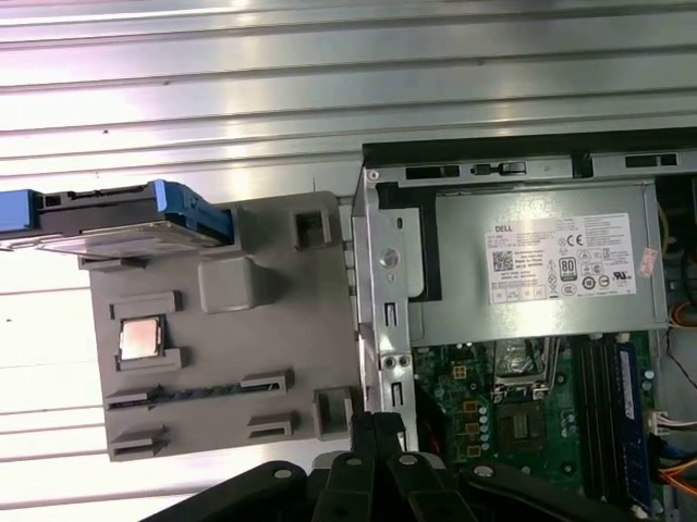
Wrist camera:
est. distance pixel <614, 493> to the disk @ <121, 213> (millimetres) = 420
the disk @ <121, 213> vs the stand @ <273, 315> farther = stand
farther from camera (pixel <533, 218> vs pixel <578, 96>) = pixel <578, 96>
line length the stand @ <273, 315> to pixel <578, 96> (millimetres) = 340
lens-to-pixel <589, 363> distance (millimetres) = 357
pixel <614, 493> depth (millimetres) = 352
